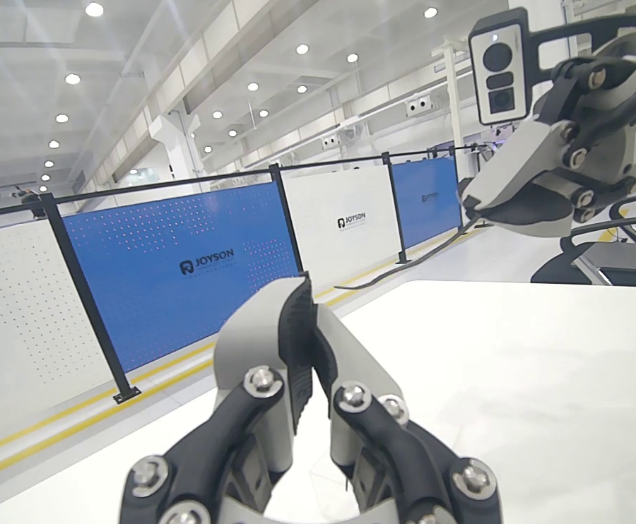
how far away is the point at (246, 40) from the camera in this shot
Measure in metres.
I'd estimate 5.17 m.
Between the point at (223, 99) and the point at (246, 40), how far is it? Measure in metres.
approx 1.18 m
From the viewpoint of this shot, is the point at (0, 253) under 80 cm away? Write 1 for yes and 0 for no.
0
